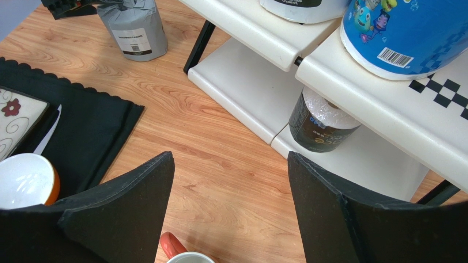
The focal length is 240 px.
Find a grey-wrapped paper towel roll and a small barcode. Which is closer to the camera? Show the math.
Grey-wrapped paper towel roll: at (322, 125), depth ≈ 33.0 cm
Small barcode: at (395, 58), depth ≈ 20.4 cm
Compare the depths: 20.4 < 33.0
Closer to the camera: small barcode
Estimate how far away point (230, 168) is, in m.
0.43
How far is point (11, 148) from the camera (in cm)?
42.9
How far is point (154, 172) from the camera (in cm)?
11.5
